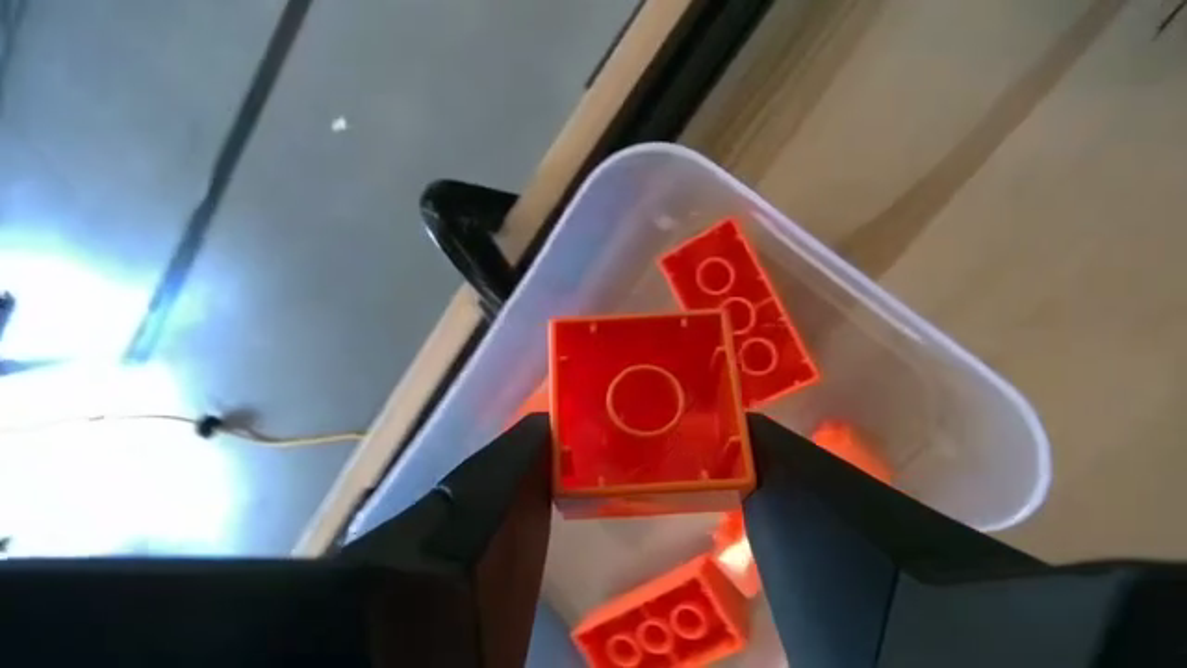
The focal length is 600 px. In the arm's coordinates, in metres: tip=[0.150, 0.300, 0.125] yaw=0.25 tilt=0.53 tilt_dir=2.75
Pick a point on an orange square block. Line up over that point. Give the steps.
Orange square block: pixel (648, 409)
Going straight down, the gripper lands at: (653, 444)
Error right in the picture ≈ 0.002 m
Error up in the picture ≈ 0.009 m
Picture right, in the arm's axes = (cos(yaw), sin(yaw)) = (cos(0.25), sin(0.25)) = (0.969, 0.247)
Picture up, in the arm's axes = (-sin(yaw), cos(yaw)) = (-0.247, 0.969)
Move = error right · picture right + error up · picture up = 0.002 · (0.969, 0.247) + 0.009 · (-0.247, 0.969) = (0.000, 0.009) m
Goal = tip + move = (0.150, 0.300) + (0.000, 0.009) = (0.150, 0.309) m
Length of the move = √(0.000² + 0.009²) = 0.009 m
Lined up to begin with (within 0.02 m)? 0.009 < 0.02, so yes
